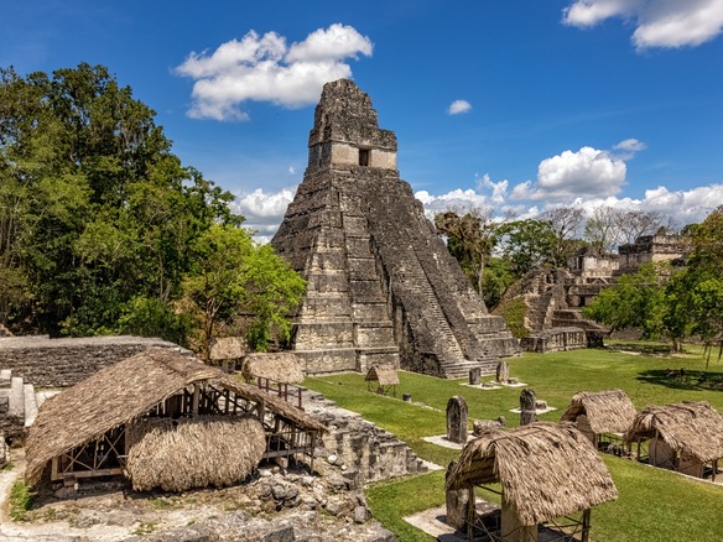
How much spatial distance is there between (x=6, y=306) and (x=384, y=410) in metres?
16.2

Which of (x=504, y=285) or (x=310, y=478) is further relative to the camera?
(x=504, y=285)

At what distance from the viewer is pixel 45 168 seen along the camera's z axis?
2382 cm

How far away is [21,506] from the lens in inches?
297

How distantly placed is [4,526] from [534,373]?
2241cm

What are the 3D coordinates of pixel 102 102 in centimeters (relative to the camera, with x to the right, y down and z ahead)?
(-1324, -862, 2810)

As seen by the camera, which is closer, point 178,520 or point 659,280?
point 178,520

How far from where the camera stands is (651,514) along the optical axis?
33.7ft

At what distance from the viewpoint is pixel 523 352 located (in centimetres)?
3312

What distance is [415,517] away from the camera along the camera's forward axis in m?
9.95

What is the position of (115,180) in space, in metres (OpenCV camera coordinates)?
(-12.14, -4.49, 27.22)

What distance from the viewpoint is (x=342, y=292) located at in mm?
25413

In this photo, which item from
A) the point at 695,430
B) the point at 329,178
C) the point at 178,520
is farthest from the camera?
the point at 329,178

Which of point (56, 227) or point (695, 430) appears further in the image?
point (56, 227)

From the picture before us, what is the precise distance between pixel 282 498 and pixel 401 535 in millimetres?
2120

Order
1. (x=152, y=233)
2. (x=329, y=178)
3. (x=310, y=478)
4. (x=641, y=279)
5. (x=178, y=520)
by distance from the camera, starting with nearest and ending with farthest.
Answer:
(x=178, y=520) → (x=310, y=478) → (x=152, y=233) → (x=329, y=178) → (x=641, y=279)

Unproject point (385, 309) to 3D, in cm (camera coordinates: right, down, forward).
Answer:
(109, 180, 2615)

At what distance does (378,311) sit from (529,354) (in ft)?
36.8

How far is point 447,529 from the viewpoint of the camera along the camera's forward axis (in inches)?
372

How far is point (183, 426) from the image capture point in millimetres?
8382

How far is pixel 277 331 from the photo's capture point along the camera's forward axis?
2444 centimetres

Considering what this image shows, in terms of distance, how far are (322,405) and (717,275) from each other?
1733 centimetres

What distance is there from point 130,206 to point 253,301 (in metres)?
7.75
